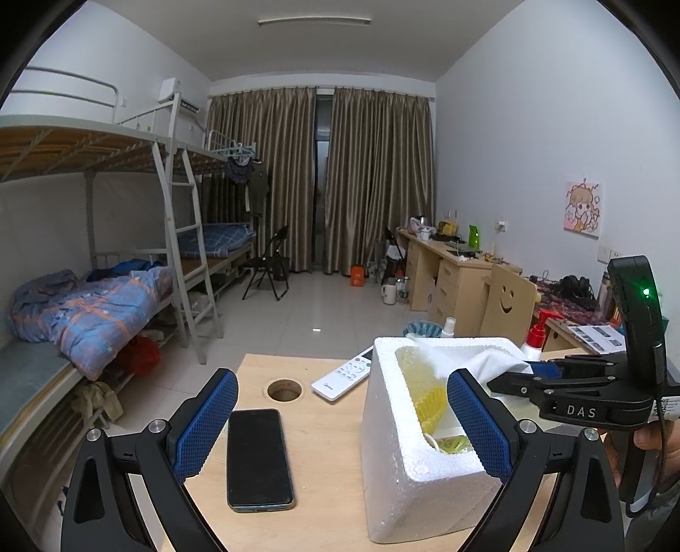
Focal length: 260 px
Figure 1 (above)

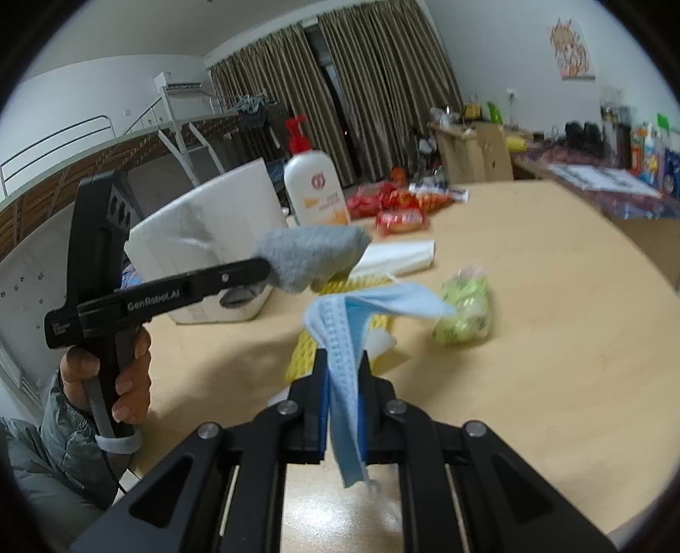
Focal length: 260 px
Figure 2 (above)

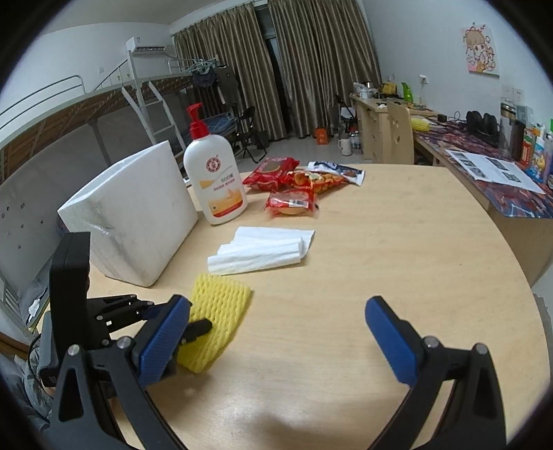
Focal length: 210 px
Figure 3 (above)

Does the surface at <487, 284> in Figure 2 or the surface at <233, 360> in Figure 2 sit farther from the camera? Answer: the surface at <233, 360> in Figure 2
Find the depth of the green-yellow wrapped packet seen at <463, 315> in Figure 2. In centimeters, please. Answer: 17.5 centimeters
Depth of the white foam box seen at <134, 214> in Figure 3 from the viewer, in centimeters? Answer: 23.2 centimeters
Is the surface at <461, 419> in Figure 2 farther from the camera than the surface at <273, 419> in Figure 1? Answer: no
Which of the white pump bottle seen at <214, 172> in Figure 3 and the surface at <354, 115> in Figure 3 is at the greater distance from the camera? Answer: the surface at <354, 115> in Figure 3
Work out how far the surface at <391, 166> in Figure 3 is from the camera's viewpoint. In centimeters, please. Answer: 40.3 centimeters
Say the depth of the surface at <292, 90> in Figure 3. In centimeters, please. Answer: 277.2 centimeters
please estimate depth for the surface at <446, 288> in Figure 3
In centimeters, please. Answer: 17.0 centimeters
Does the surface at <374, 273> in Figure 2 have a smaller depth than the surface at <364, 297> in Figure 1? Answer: yes
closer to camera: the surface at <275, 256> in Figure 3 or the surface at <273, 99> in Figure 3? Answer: the surface at <275, 256> in Figure 3
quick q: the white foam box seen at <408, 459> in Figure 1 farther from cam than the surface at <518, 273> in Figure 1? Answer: no
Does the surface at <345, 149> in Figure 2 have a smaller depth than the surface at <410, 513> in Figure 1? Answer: no
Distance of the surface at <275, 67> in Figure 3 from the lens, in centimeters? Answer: 271.5 centimeters
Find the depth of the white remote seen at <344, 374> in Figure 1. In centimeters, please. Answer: 43.4 centimeters
